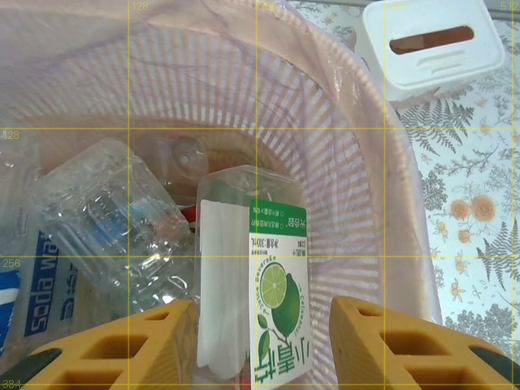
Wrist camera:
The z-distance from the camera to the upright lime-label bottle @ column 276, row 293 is 170mm.
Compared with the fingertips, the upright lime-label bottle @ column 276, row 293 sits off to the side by 8mm right.
